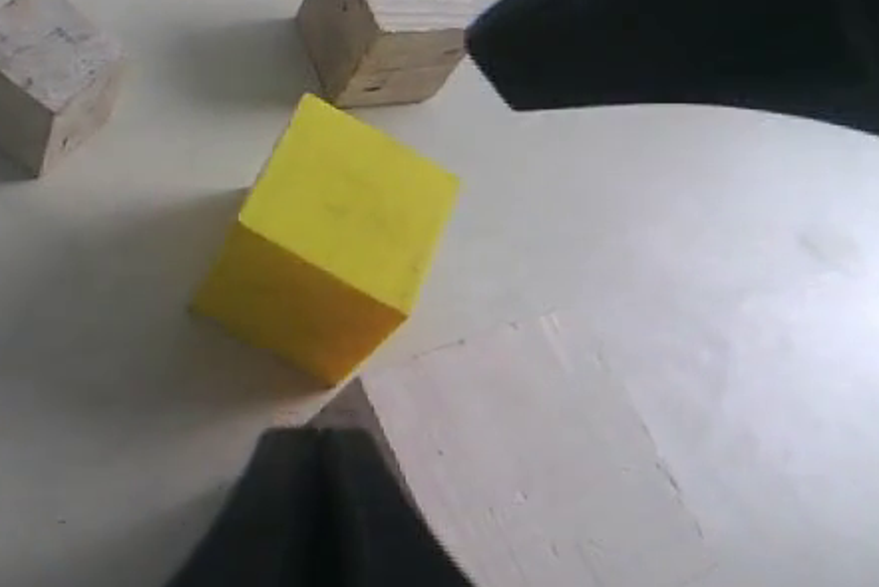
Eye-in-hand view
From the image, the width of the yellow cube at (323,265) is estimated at 5.8 cm.
